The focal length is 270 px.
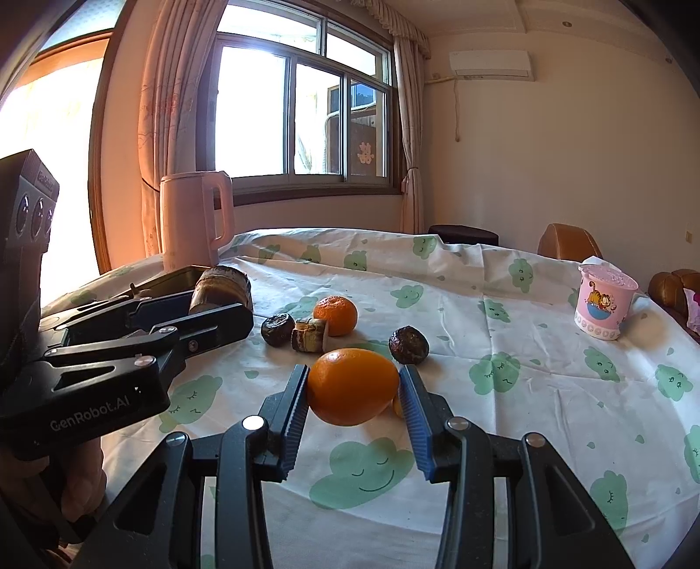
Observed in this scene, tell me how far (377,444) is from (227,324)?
0.385 feet

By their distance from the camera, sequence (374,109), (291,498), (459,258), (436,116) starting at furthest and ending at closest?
(436,116), (374,109), (459,258), (291,498)

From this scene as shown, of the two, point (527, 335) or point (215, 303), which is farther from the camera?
point (527, 335)

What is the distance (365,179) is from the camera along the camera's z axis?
6.675ft

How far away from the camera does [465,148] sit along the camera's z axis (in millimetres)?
2066

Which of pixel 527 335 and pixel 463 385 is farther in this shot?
pixel 527 335

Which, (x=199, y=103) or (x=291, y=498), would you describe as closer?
(x=291, y=498)

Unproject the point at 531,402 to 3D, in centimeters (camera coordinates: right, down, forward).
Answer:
(14.7, 8.3, 17.5)

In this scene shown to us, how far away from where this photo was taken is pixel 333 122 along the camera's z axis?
1.671 m

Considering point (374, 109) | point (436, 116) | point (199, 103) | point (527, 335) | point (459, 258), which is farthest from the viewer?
point (436, 116)

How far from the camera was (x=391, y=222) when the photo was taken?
2.298 metres

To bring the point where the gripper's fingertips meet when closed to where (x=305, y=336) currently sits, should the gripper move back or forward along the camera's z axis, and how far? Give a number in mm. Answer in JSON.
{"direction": "forward", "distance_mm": 110}

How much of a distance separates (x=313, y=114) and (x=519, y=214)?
188.7cm

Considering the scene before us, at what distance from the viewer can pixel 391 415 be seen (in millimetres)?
179

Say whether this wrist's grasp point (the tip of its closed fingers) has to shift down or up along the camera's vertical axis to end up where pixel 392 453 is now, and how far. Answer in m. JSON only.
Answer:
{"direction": "down", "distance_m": 0.059}

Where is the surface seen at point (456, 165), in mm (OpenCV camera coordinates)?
(986, -1290, 2182)

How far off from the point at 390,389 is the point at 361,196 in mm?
2015

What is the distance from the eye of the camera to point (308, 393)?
0.344ft

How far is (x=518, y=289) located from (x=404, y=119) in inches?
87.87

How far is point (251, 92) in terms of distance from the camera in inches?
44.29

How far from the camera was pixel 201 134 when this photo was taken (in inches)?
37.35

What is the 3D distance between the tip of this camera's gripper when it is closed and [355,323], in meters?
0.155

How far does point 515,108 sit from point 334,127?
164.5 centimetres

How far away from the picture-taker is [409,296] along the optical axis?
14.61 inches

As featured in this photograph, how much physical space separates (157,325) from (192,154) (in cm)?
128.6

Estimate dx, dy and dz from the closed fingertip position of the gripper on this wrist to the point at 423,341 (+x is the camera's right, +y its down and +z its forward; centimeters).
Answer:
(6.3, 0.0, 10.9)

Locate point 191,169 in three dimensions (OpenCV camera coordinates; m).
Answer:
(-0.749, -0.611, 0.970)
